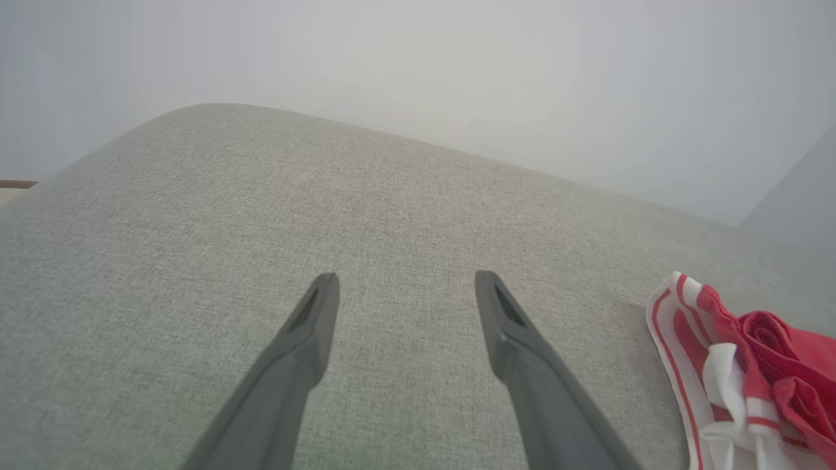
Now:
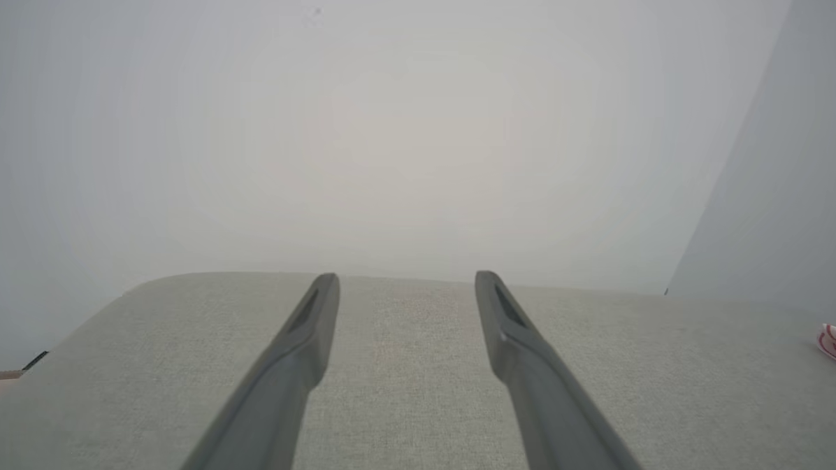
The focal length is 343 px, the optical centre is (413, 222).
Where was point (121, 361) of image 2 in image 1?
[173, 163]
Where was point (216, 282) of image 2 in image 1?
[269, 114]
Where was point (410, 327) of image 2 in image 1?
[474, 189]
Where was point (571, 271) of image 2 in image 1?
[635, 187]
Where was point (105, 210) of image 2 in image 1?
[154, 31]
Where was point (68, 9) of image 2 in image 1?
out of view
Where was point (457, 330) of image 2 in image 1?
[525, 202]
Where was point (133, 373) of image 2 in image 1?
[185, 174]
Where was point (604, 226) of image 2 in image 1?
[691, 144]
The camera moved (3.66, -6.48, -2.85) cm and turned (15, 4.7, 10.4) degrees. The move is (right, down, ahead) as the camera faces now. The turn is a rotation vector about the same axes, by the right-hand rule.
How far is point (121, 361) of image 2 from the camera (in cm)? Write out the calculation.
Same point in image 1: (173, 163)
Lens distortion: too large to triangulate
Depth by eye ≈ 30.0 cm
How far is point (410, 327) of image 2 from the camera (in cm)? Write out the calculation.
Same point in image 1: (474, 189)
Lens distortion: small
Without the rotation = (474, 189) rotated by (-15, -4.7, -10.4) degrees = (447, 271)
Disparity in y = 271 - 327 = -56 px
Pixels from centre = 271 - 222 = 49 px
Depth = (focal length × move down - pixels from centre × move ahead) / disparity = (343 × (-6.48) - 49 × (-2.85)) / (-56) = (-2222.64 - (-139.65)) / (-56) = -2082.99 / (-56) = 37.2 cm
